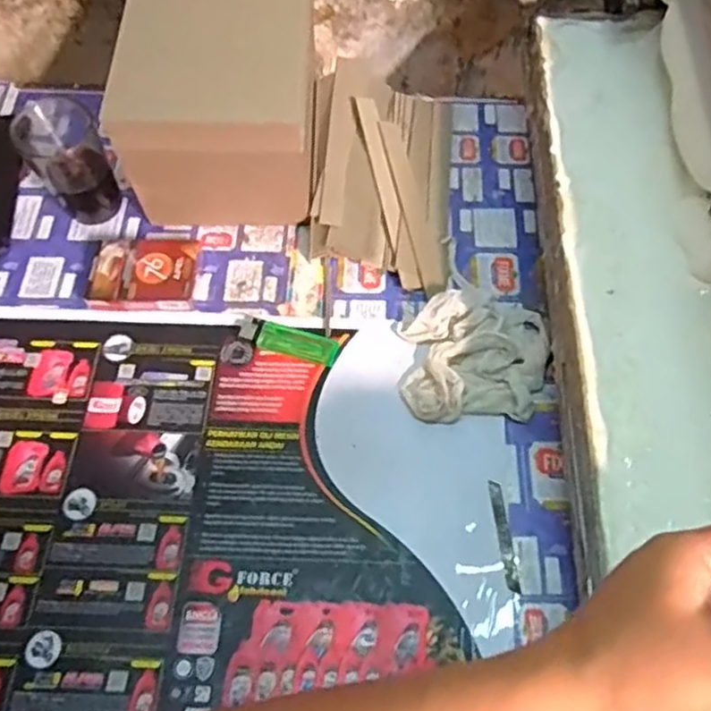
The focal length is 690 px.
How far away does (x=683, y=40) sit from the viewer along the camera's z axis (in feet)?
1.705

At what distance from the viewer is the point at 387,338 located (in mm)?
577

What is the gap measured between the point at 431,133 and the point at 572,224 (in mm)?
232

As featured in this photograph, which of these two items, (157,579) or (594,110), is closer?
(157,579)

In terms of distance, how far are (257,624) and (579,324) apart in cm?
30.0

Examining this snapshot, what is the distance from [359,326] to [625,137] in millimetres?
265

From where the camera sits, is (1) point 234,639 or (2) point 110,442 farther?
(2) point 110,442

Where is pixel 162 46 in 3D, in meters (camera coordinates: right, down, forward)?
(-0.153, -0.248, 0.558)

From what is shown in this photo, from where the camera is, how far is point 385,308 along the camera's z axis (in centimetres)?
59.2

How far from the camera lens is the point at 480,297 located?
57.9 cm

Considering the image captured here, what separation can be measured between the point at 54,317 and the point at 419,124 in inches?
15.08

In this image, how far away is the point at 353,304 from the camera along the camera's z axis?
1.951 ft

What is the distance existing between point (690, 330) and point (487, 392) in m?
0.155

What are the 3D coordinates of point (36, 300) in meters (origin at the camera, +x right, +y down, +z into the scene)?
(-0.277, -0.049, 0.618)

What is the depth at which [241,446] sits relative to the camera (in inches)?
21.39

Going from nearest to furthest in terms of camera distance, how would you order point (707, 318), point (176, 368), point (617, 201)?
point (707, 318), point (617, 201), point (176, 368)

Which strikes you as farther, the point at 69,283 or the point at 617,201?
the point at 69,283

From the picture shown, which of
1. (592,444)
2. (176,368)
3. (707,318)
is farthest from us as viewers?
(176,368)

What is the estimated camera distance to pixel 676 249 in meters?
0.490

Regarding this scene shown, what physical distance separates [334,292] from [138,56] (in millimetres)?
240

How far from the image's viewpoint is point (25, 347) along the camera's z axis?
590mm

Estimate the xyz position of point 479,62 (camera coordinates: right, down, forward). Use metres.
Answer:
(0.148, -0.348, 0.804)

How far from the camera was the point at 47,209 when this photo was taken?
657 millimetres
